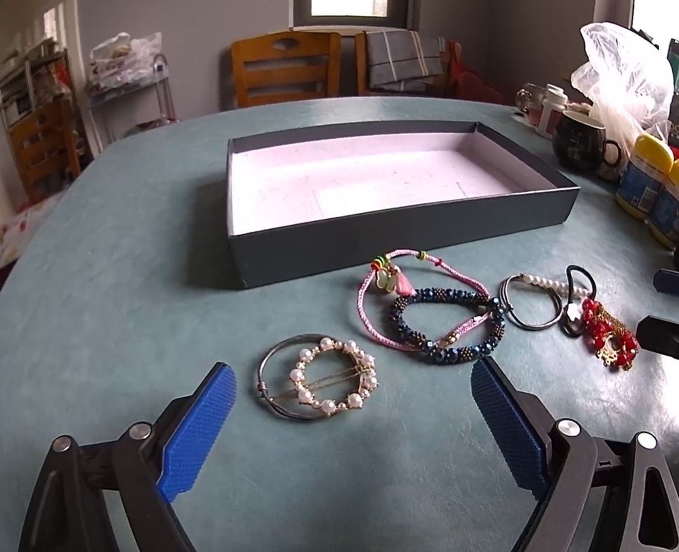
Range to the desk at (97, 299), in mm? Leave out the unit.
186
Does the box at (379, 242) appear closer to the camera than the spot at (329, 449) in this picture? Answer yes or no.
no
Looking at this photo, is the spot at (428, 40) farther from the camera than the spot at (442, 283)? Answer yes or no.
yes
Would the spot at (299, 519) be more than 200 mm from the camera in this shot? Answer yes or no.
no
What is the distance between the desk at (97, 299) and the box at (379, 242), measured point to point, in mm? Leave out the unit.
211
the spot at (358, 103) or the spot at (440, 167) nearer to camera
spot at (440, 167)
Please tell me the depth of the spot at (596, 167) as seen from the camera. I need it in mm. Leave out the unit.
333
